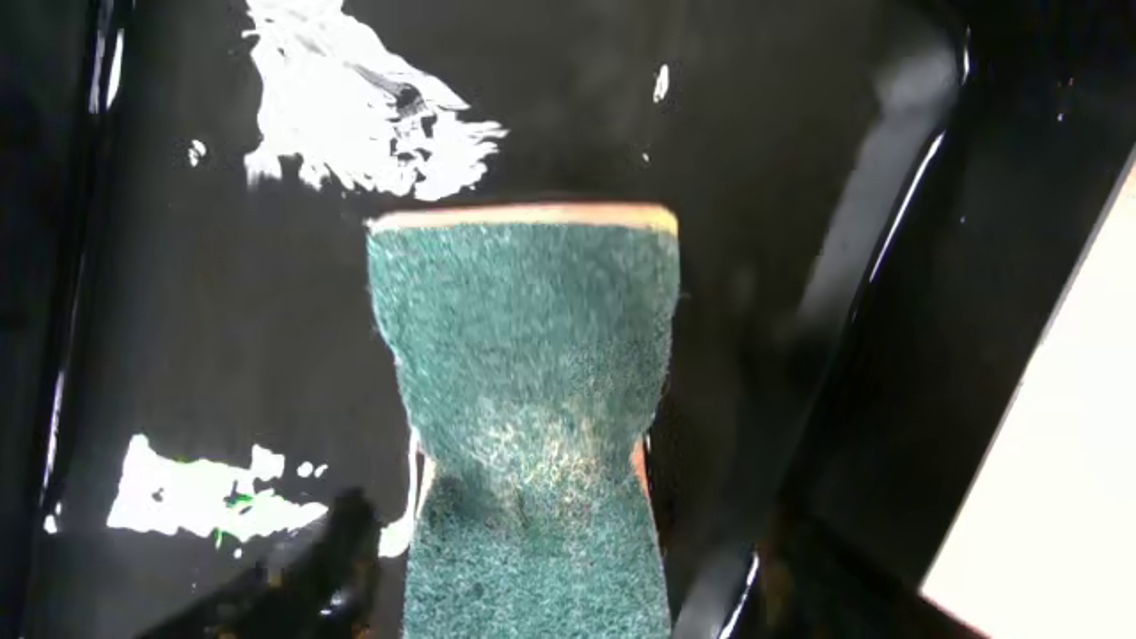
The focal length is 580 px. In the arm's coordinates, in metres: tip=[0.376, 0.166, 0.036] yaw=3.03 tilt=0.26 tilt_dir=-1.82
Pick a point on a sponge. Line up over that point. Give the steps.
Sponge: pixel (522, 355)
Spot straight below the gripper: (561, 487)
Gap right in the picture ≈ -0.008 m
Gap up in the picture ≈ 0.025 m
Picture right, in the arm's axes = (cos(yaw), sin(yaw)) = (cos(3.03), sin(3.03)) = (-0.994, 0.111)
Picture up, in the arm's axes = (-sin(yaw), cos(yaw)) = (-0.111, -0.994)
Move = gap right × picture right + gap up × picture up = -0.008 × (-0.994, 0.111) + 0.025 × (-0.111, -0.994) = (0.005, -0.026) m
Target = tip + move = (0.376, 0.166) + (0.005, -0.026) = (0.381, 0.140) m
Length of the move = √(0.005² + (-0.026)²) = 0.026 m
Lined up before moving (within 0.02 m)? 0.026 ≥ 0.02, so no
